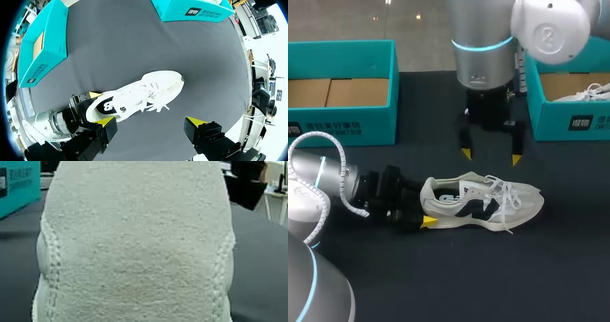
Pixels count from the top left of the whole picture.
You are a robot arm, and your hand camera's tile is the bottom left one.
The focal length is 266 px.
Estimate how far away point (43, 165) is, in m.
2.524
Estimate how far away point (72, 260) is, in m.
0.075
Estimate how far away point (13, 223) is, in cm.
42.9
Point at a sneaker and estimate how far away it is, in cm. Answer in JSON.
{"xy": [137, 249], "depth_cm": 7.4}
